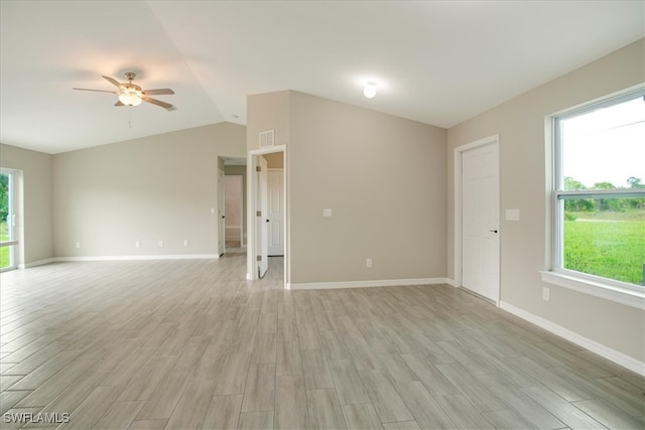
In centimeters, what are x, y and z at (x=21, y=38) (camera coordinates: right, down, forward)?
(-310, -182, 291)

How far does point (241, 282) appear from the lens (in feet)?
15.6

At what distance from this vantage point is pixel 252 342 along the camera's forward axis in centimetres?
260

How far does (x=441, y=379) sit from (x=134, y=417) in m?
1.99

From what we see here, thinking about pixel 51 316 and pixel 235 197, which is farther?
pixel 235 197

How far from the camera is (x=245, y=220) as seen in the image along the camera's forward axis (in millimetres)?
8930

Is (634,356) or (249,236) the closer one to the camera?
(634,356)

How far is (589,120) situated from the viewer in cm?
260

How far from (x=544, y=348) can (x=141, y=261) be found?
7.39 m

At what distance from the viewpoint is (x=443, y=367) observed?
2.18m

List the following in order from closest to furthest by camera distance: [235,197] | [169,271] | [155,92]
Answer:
[155,92], [169,271], [235,197]

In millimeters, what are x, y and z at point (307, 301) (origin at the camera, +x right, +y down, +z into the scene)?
(-195, 1156, 3766)

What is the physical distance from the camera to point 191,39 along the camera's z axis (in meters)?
3.26

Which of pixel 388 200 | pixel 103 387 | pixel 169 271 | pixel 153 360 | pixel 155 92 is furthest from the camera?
pixel 169 271

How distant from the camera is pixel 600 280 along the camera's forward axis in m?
2.45

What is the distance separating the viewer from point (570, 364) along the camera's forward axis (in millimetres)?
2225

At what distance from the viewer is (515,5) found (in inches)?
78.4

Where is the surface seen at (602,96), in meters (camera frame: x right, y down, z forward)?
(2.35, -1.00, 2.37)

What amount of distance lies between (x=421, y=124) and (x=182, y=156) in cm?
553

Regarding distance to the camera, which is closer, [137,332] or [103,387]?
[103,387]

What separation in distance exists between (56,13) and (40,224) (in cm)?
553

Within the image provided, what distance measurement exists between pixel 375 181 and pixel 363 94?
1.30m

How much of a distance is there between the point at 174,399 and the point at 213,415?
1.09 ft
